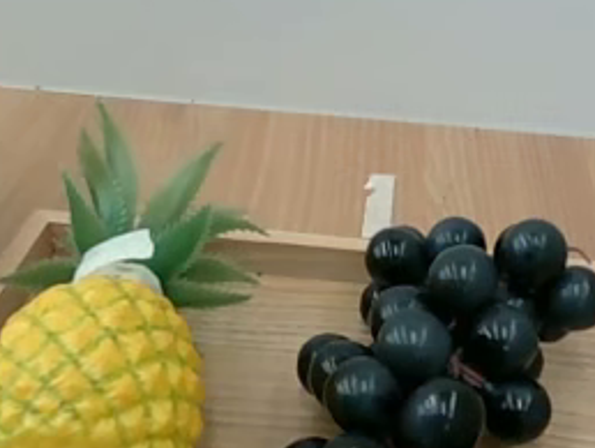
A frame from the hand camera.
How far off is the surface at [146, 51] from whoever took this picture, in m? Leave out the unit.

0.484

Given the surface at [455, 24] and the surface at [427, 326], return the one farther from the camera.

surface at [455, 24]

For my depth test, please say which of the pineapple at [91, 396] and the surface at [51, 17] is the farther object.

surface at [51, 17]

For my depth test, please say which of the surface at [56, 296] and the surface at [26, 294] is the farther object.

surface at [26, 294]

